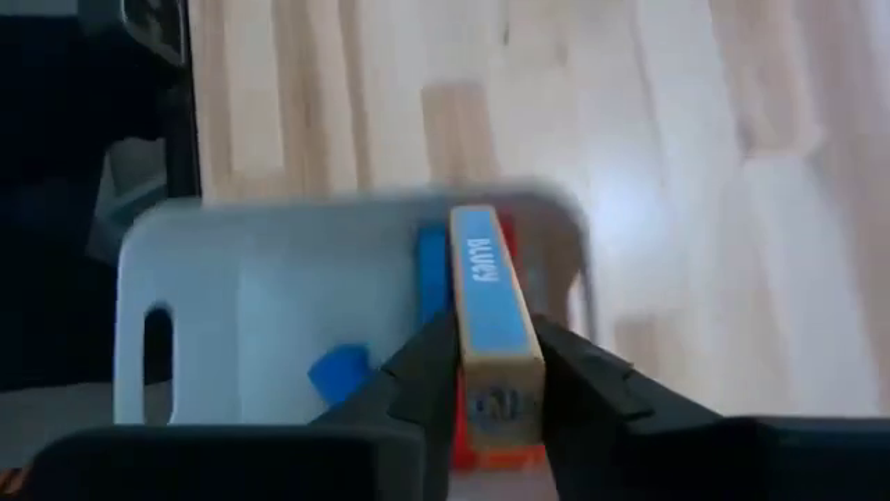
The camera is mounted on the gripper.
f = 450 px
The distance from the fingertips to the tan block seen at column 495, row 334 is 0.9 inches.
